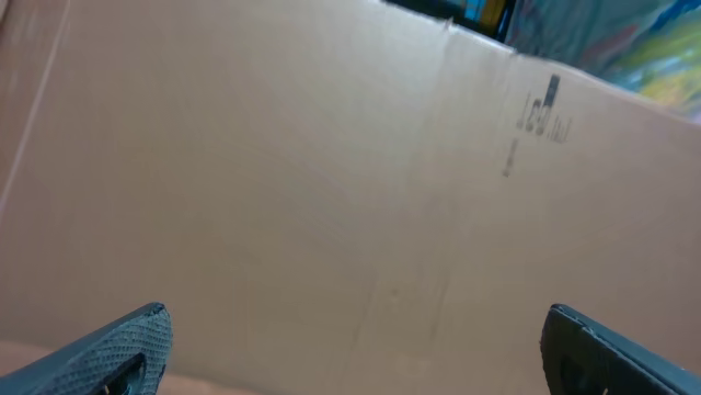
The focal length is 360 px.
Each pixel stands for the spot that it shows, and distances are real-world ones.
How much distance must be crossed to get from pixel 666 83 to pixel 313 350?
103.5 centimetres

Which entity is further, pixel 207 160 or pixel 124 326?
pixel 207 160

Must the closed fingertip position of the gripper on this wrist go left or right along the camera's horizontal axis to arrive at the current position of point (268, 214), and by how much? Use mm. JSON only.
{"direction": "left", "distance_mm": 147}

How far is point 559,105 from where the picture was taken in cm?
70.7

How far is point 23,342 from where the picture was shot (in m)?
0.58

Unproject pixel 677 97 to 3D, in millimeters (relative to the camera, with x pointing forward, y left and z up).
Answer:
(866, -799, 250)

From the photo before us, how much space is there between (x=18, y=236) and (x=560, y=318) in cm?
77.7

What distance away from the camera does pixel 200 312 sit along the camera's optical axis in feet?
2.04

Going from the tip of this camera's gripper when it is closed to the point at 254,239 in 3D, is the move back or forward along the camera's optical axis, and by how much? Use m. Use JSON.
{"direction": "forward", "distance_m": 0.534}

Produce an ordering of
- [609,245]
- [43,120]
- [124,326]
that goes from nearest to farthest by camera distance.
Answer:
[124,326]
[43,120]
[609,245]

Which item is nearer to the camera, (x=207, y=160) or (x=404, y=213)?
(x=207, y=160)

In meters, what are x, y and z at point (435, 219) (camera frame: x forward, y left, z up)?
(0.677, -0.158, -0.040)

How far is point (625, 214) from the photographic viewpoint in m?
0.74

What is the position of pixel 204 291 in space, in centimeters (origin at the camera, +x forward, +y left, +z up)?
(62.0, 25.9, -16.2)

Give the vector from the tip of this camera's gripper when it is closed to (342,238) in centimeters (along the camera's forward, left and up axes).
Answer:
(55.6, 1.7, -3.9)

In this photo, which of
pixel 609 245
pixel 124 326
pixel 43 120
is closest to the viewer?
pixel 124 326

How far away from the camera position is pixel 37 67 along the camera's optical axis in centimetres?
57.2

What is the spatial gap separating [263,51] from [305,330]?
0.50m

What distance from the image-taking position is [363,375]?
2.176 ft

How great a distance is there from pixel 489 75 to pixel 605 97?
258mm

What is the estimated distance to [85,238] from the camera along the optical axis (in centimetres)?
59.1

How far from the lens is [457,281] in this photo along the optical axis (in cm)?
68.7

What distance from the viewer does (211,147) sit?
61.4cm

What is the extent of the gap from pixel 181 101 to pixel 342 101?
0.28 m

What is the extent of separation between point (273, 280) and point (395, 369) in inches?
11.34

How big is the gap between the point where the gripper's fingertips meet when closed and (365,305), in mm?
590

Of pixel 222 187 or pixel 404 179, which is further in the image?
pixel 404 179
